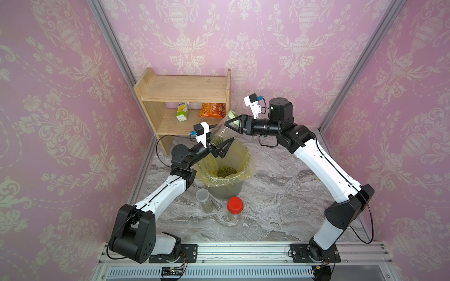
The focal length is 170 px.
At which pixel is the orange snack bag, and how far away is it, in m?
(207, 110), 0.972 m
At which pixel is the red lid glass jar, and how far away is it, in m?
(235, 205), 0.761 m
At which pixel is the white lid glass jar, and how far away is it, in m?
(202, 195), 0.742 m
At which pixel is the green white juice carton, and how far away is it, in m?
(182, 107), 0.971 m
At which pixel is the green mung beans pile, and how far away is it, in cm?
(222, 171), 97.2 cm
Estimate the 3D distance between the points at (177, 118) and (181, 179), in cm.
46.0
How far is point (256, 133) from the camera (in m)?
0.610
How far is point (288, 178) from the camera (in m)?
0.988
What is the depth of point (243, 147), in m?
0.795
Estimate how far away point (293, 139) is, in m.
0.505
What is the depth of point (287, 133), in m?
0.520
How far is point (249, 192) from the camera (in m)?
0.935
